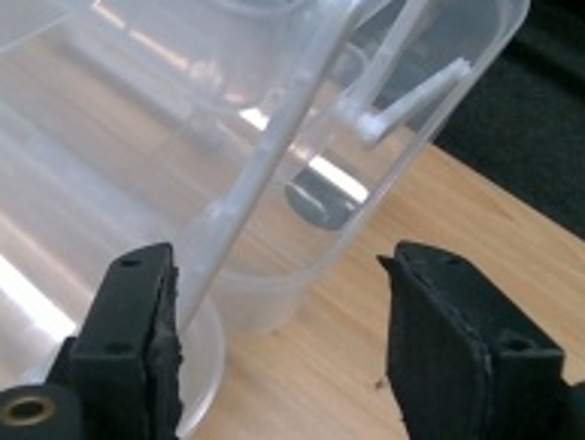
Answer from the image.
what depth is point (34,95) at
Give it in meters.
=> 0.353m
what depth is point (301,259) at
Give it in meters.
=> 0.336m
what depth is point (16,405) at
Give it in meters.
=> 0.065m
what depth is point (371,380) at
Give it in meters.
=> 0.305m
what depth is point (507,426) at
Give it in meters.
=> 0.072m
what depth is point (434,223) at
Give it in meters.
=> 0.377m
